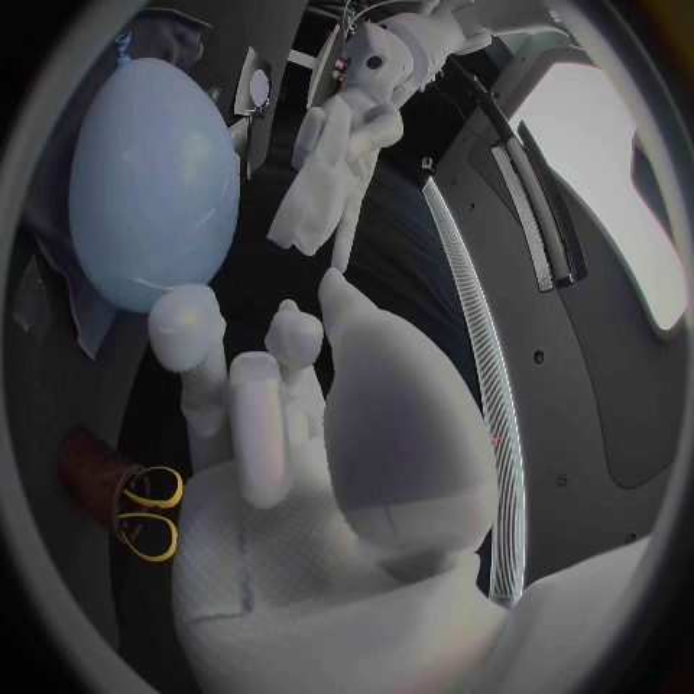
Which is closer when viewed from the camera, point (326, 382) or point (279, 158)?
point (326, 382)

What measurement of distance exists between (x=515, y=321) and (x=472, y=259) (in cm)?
68.0

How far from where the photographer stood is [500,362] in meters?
1.15

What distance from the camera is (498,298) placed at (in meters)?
1.24

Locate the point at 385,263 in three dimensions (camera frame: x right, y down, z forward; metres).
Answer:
(0.293, -0.447, 1.240)

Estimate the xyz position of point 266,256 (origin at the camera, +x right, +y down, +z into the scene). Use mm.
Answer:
(-344, -333, 818)

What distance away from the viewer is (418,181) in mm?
2264

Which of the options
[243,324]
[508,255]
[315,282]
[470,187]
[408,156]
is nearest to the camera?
[243,324]

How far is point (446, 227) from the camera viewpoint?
1.85 m

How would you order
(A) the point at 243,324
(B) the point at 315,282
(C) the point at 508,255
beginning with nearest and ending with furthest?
1. (A) the point at 243,324
2. (B) the point at 315,282
3. (C) the point at 508,255

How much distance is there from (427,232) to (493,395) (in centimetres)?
140.6

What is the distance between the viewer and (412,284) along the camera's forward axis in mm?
1308

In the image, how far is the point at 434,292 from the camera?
1406 mm

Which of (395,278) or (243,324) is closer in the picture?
(243,324)

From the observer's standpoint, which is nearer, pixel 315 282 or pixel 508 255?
pixel 315 282

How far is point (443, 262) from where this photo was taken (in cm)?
168.9

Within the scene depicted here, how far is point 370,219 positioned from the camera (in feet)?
4.46

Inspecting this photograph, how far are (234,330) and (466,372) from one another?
57.18 inches

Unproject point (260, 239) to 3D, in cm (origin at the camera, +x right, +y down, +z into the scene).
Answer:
(-39.0, -41.8, 83.9)

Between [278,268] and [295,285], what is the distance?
10.6 centimetres

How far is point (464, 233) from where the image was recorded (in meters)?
1.63

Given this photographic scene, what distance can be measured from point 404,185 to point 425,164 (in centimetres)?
53.1

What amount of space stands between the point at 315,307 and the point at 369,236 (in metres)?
0.71
